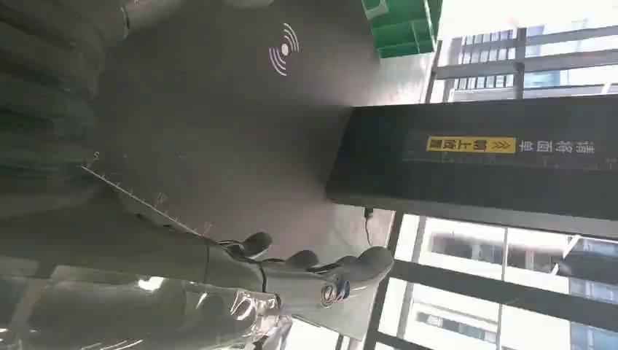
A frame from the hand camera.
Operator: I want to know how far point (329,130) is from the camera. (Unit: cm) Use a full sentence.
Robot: In camera coordinates, point (329,130) has a depth of 40.5 cm.
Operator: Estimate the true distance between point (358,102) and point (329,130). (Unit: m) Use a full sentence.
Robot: The actual distance between point (358,102) and point (329,130) is close to 0.110 m.
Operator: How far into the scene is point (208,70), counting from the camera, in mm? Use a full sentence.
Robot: Point (208,70) sits 226 mm from the camera.
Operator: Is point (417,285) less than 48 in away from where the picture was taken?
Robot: no
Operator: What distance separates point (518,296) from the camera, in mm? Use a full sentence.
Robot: From the lens, point (518,296) is about 2491 mm away.
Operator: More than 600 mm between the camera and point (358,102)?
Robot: no
